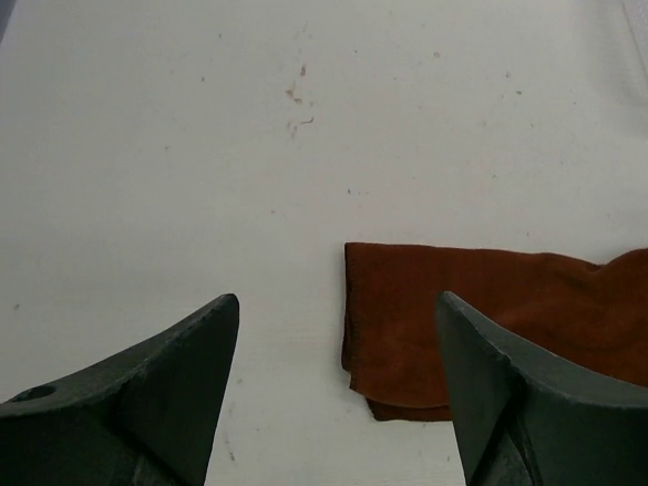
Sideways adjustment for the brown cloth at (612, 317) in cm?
right 24.4 cm
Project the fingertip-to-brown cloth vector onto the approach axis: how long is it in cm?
~12.2 cm
